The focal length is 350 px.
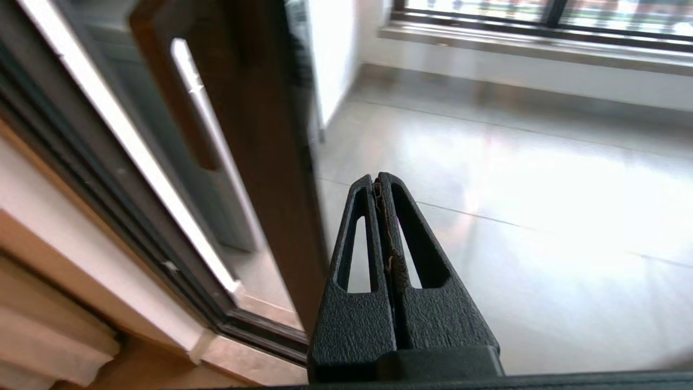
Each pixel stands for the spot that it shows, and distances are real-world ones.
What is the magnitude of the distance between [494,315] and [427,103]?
0.984 meters

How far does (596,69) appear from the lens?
1329 mm

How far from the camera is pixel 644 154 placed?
1.351 m

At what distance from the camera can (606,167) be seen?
134.0 cm

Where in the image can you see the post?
(265,163)

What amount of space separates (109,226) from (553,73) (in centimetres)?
158.6

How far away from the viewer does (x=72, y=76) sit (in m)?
0.516

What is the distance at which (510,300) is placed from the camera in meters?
1.098

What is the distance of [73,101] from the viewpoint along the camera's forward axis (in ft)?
1.707

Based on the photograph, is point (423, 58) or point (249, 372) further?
point (423, 58)

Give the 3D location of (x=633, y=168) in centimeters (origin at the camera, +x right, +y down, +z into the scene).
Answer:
(109.8, -12.4, 132.3)

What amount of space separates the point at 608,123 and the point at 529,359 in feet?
3.496

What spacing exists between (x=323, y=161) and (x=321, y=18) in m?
0.564

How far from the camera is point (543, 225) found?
1.233m

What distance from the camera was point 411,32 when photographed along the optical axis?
4.878 ft

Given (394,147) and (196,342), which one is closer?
(196,342)

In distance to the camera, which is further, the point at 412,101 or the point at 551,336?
the point at 412,101

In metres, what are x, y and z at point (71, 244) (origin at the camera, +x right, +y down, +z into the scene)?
(-0.479, 0.076, 0.589)
